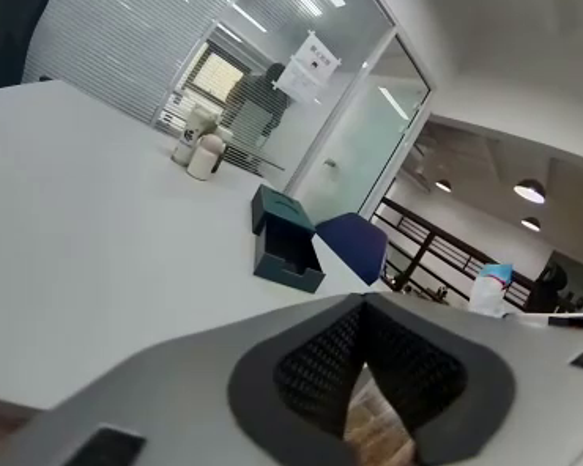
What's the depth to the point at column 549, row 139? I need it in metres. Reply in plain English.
In this image, the depth of the point at column 549, row 139 is roughly 1.16 metres.

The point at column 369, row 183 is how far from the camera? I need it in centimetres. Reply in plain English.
The point at column 369, row 183 sits 229 centimetres from the camera.

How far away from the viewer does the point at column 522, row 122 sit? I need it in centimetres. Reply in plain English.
Looking through the camera, the point at column 522, row 122 is about 135 centimetres away.

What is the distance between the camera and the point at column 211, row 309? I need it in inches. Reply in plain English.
Measured from the camera, the point at column 211, row 309 is 13 inches away.

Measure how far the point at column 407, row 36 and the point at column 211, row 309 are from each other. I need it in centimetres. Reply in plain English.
Measured point to point, the point at column 407, row 36 and the point at column 211, row 309 are 244 centimetres apart.

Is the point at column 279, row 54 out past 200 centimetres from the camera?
no

